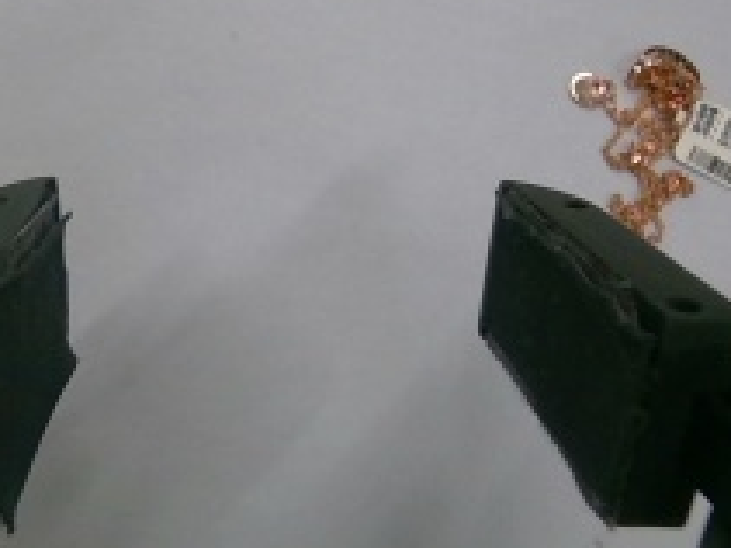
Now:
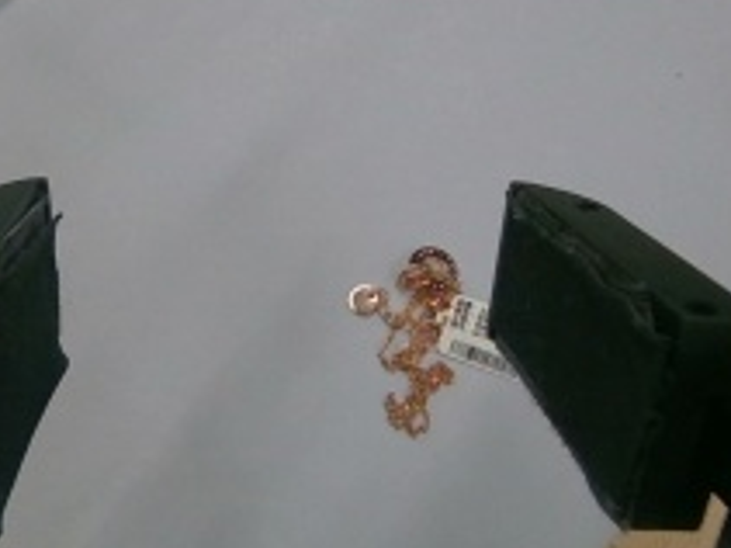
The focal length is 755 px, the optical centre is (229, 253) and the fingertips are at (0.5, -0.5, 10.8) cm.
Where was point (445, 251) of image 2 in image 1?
[681, 53]
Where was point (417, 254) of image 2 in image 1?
[648, 53]
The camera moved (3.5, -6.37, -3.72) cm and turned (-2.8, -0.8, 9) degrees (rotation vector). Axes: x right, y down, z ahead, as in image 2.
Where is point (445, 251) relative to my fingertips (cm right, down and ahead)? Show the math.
Same point in image 1: (681, 53)
Lens distortion: small
Corrected for the turn = (681, 53) rotated by (2.8, 0.8, -9) degrees = (662, -60)
Shift in y = -60 - 251 = -311 px
Pixels from centre = -60 - 253 = -313 px
Depth = (focal length * move down - pixels from centre * move ahead) / shift = (755 * (-6.37) - (-313) * (-3.72)) / (-311) = (-4809.35 - 1164.36) / (-311) = -5973.71 / (-311) = 19.2 cm
Right of the camera = (x - centre x) * depth / focal length = (445 - 229) * 19.2 / 755 = 5.5 cm
Down from the camera = (y - centre y) * depth / focal length = (251 - 253) * 19.2 / 755 = -0.1 cm
Offset = (right, down, depth) - fingertips = (5.5, -0.1, 19.2) - (0.5, -0.5, 10.8) = (5.0, 0.4, 8.4) cm
Between the fingers? no
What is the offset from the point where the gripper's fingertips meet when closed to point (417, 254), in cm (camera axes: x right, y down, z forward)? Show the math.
Same point in image 1: (648, 53)
Lens distortion: small
Corrected for the turn = (648, 53) rotated by (2.8, 0.8, -9) degrees = (629, -55)
Shift in y = -55 - 254 = -309 px
Pixels from centre = -55 - 253 = -308 px
Depth = (focal length * move down - pixels from centre * move ahead) / shift = (755 * (-6.37) - (-308) * (-3.72)) / (-309) = (-4809.35 - 1145.76) / (-309) = -5955.11 / (-309) = 19.3 cm
Right of the camera = (x - centre x) * depth / focal length = (417 - 229) * 19.3 / 755 = 4.8 cm
Down from the camera = (y - centre y) * depth / focal length = (254 - 253) * 19.3 / 755 = 0.0 cm
Offset = (right, down, depth) - fingertips = (4.8, 0.0, 19.3) - (0.5, -0.5, 10.8) = (4.3, 0.5, 8.5) cm
Between the fingers? no
